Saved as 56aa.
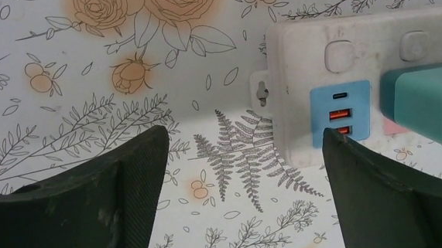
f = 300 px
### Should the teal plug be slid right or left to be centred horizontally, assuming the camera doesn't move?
Left.

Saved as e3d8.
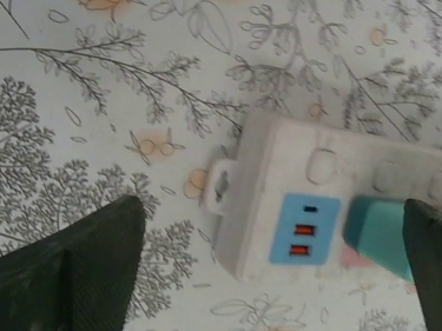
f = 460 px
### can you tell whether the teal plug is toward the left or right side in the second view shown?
Right.

